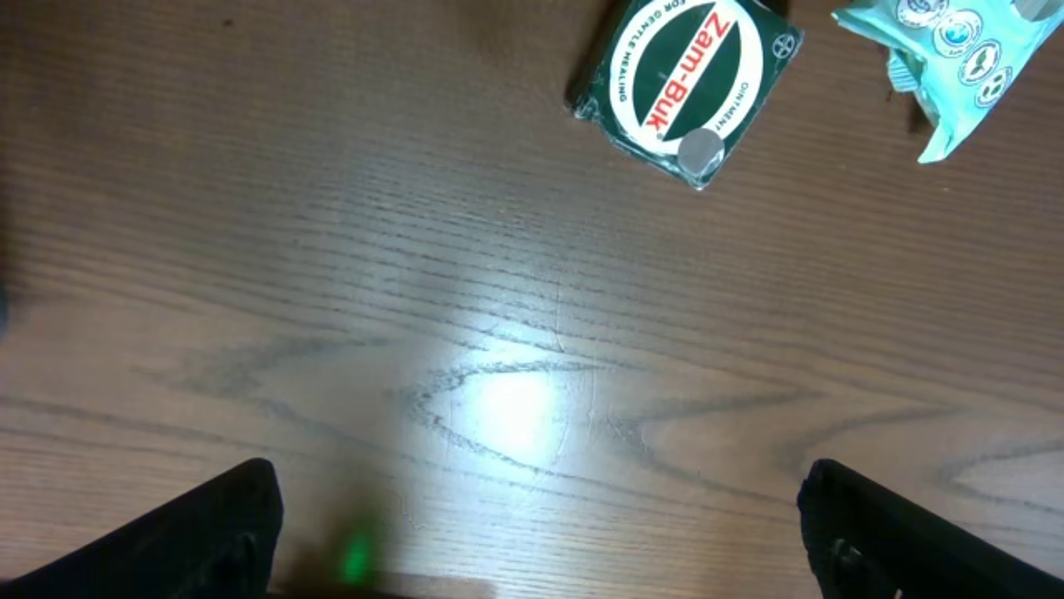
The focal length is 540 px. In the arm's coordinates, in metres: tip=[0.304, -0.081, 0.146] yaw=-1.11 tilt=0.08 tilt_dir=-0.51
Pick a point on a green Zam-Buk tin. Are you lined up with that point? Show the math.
Green Zam-Buk tin: pixel (695, 57)
Where the gripper would land: (512, 233)
Gap right in the image: about 0.063 m
Gap up in the image: about 0.073 m
Image right, in the arm's axes = (cos(yaw), sin(yaw)) = (cos(-1.11), sin(-1.11)) = (0.445, -0.896)
Image up, in the arm's axes = (-sin(yaw), cos(yaw)) = (0.896, 0.445)
Move = gap right * image right + gap up * image up = 0.063 * (0.445, -0.896) + 0.073 * (0.896, 0.445) = (0.093, -0.024) m
Target = tip + move = (0.304, -0.081) + (0.093, -0.024) = (0.397, -0.105) m
Length of the move = sqrt(0.093^2 + (-0.024)^2) = 0.096 m
Lined up (within 0.02 m)? 0.096 >= 0.02, so no
